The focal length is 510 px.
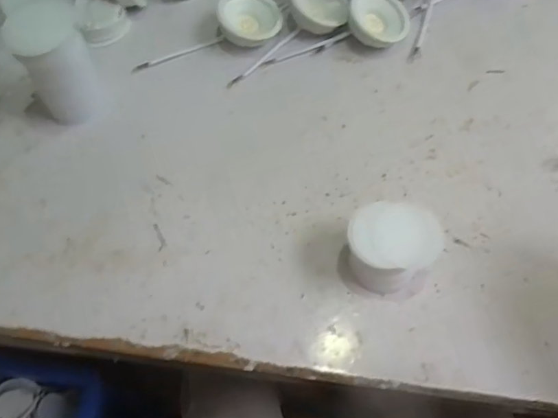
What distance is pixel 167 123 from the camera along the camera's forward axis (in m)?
0.533

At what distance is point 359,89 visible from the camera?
55.1 centimetres

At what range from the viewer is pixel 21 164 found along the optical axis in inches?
20.46

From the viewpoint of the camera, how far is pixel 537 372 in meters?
0.419

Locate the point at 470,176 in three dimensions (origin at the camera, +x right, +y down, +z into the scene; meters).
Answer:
(0.190, -0.032, 0.500)

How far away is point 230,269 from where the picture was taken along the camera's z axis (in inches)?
18.25

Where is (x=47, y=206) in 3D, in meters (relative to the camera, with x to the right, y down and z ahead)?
(-0.225, -0.003, 0.499)

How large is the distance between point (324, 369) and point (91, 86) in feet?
1.170

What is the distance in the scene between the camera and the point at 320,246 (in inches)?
18.62

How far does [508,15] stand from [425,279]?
0.350 m

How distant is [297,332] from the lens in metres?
0.435

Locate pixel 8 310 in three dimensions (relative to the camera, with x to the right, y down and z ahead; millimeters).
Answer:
(-236, 88, 451)

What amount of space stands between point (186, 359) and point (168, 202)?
151 millimetres

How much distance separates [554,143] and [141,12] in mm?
484

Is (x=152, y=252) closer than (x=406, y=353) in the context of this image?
No

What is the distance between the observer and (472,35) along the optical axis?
0.581 meters

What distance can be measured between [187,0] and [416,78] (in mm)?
291

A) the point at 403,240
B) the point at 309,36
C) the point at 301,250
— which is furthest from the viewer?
the point at 309,36

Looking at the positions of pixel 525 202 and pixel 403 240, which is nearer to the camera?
pixel 403 240

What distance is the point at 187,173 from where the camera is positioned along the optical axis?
0.508 m

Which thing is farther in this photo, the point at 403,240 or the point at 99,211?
the point at 99,211

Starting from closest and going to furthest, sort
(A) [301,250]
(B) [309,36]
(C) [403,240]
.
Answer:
(C) [403,240]
(A) [301,250]
(B) [309,36]

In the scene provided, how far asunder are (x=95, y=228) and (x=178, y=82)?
0.184 m
